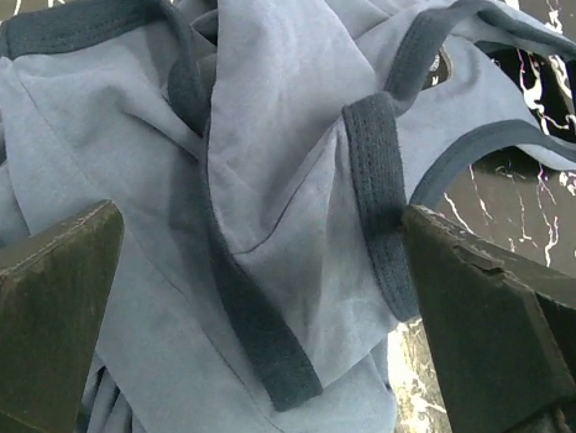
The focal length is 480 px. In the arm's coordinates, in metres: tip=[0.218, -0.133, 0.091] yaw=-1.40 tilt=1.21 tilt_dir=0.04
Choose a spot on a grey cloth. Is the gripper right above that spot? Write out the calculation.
Grey cloth: pixel (261, 119)
Going straight down, the gripper lands at: (263, 216)
Gap right in the image ≈ -0.004 m
Gap up in the image ≈ 0.028 m
Image right, in the arm's axes = (cos(yaw), sin(yaw)) = (cos(-1.40), sin(-1.40)) = (0.170, -0.985)
Image up, in the arm's axes = (-sin(yaw), cos(yaw)) = (0.985, 0.170)
Move = gap right · image right + gap up · image up = -0.004 · (0.170, -0.985) + 0.028 · (0.985, 0.170) = (0.027, 0.009) m
Target = tip + move = (0.218, -0.133) + (0.027, 0.009) = (0.245, -0.124) m
Distance to move = √(0.027² + 0.009²) = 0.028 m
Lined up (within 0.02 m)? 0.028 ≥ 0.02, so no
